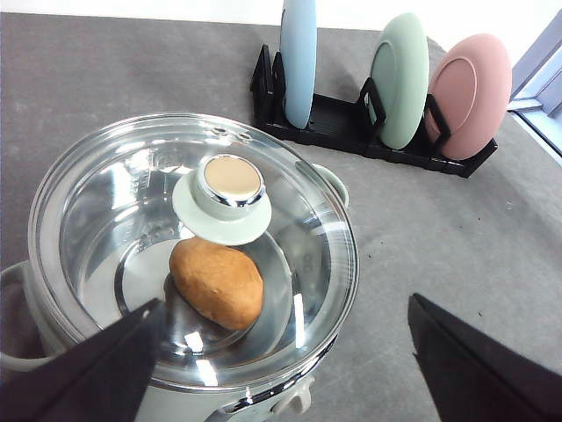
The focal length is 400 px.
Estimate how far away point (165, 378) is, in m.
0.23
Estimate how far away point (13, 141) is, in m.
0.46
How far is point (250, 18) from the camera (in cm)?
81.4
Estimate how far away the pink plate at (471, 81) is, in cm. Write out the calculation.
Physical span ≈ 16.7 cm
Opposite edges: (461, 41), (484, 145)
Apparent span = sqrt((484 - 461)^2 + (145 - 41)^2) = 107 px
Depth = focal length * physical span / apparent span = 400 * 16.7 / 107 = 62.4 cm
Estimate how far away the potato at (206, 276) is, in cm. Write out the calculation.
Physical span ≈ 8.6 cm
Opposite edges: (170, 258), (261, 304)
Apparent span = sqrt((261 - 170)^2 + (304 - 258)^2) = 102 px
Depth = focal length * physical span / apparent span = 400 * 8.6 / 102 = 33.7 cm
